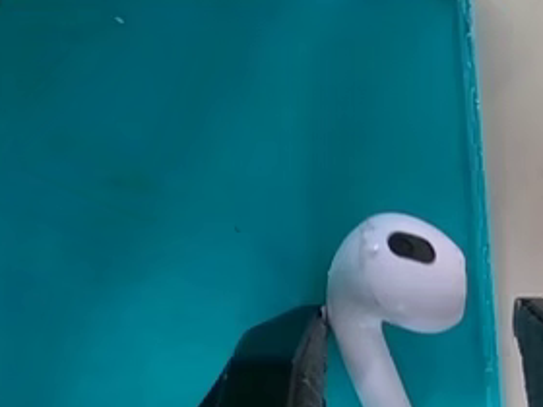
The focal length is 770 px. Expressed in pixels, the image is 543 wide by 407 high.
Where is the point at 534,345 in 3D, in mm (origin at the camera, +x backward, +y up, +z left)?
(-89, -17, -32)

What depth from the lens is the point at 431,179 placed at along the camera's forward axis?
138 mm

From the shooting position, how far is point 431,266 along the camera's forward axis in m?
0.104

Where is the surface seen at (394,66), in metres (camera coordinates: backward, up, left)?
(-0.140, 0.025, -0.022)

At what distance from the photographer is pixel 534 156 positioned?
0.467 feet

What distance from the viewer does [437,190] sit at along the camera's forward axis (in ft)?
0.451

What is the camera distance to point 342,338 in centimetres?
11.4

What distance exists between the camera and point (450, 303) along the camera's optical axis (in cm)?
10.4

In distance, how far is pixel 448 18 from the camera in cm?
14.2

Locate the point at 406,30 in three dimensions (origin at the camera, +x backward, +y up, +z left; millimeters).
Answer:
(-141, 32, -25)

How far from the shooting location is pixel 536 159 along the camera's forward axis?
0.142 metres

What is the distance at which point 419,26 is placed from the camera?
14.1cm
